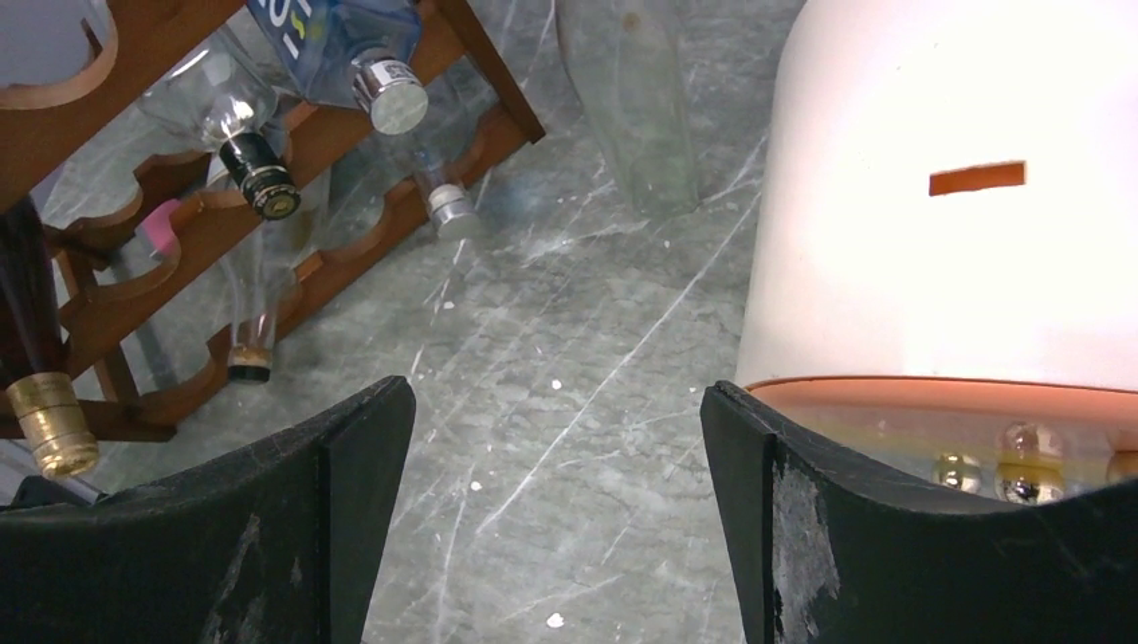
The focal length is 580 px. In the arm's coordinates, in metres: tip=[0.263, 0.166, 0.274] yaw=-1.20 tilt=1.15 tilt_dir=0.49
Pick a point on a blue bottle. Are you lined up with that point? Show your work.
Blue bottle: at (345, 40)
Going straight down, the gripper lands at: (672, 444)
Error right in the image ≈ -0.140 m
Error up in the image ≈ 0.196 m
Image right, in the arm's axes = (cos(yaw), sin(yaw)) = (cos(-1.20), sin(-1.20)) = (0.362, -0.932)
Image up, in the arm's axes = (-sin(yaw), cos(yaw)) = (0.932, 0.362)
Move = error right * image right + error up * image up = -0.140 * (0.362, -0.932) + 0.196 * (0.932, 0.362) = (0.132, 0.201) m
New position = tip + move = (0.263, 0.166) + (0.132, 0.201) = (0.395, 0.367) m
Length of the move = sqrt(0.132^2 + 0.201^2) = 0.240 m
Lined up (within 0.02 m)? 0.240 >= 0.02, so no
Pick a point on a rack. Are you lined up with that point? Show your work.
Rack: at (97, 315)
Going straight down, the gripper lands at: (672, 444)
Error right in the image ≈ -0.348 m
Error up in the image ≈ 0.076 m
Image right, in the arm's axes = (cos(yaw), sin(yaw)) = (cos(-1.20), sin(-1.20)) = (0.362, -0.932)
Image up, in the arm's axes = (-sin(yaw), cos(yaw)) = (0.932, 0.362)
Move = error right * image right + error up * image up = -0.348 * (0.362, -0.932) + 0.076 * (0.932, 0.362) = (-0.055, 0.352) m
New position = tip + move = (0.263, 0.166) + (-0.055, 0.352) = (0.208, 0.518) m
Length of the move = sqrt((-0.055)^2 + 0.352^2) = 0.356 m
Lined up (within 0.02 m)? 0.356 >= 0.02, so no
